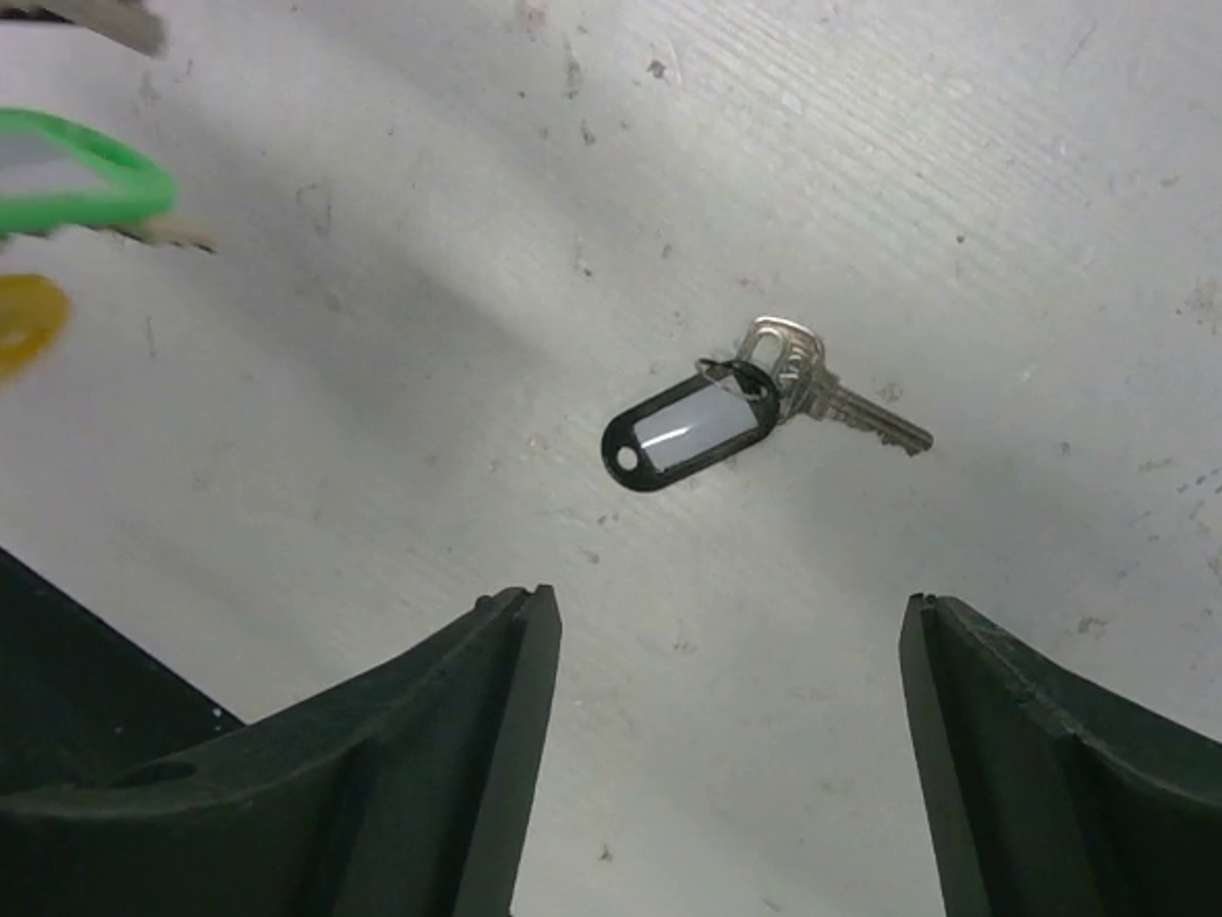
[request] The labelled tag at 710,415, length end to end?
[reply] 4.9cm.
[request] camera to the thin key at 779,343 distance pls
[reply] 22.2cm.
[request] Quick check: width of the labelled tag at 710,415?
[reply] 2.2cm.
